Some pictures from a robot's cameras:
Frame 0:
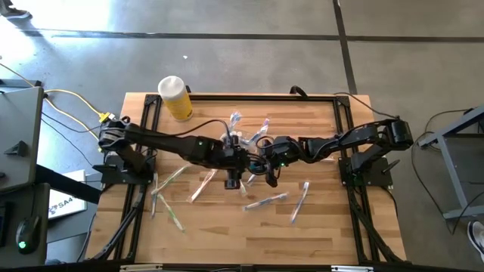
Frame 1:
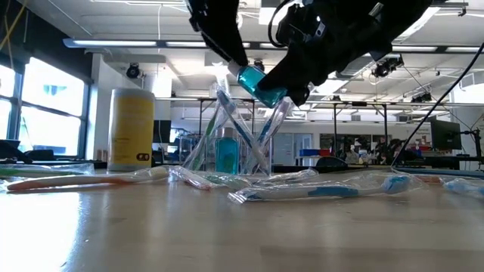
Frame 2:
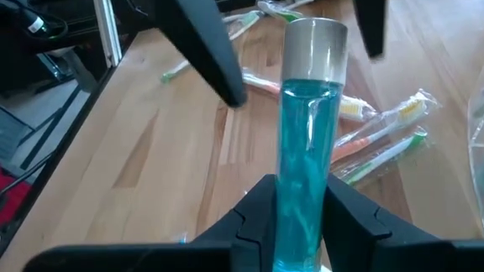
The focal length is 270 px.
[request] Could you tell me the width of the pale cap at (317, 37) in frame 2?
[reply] Close to 21 mm.
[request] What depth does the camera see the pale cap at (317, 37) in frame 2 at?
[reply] It's 85 mm away.
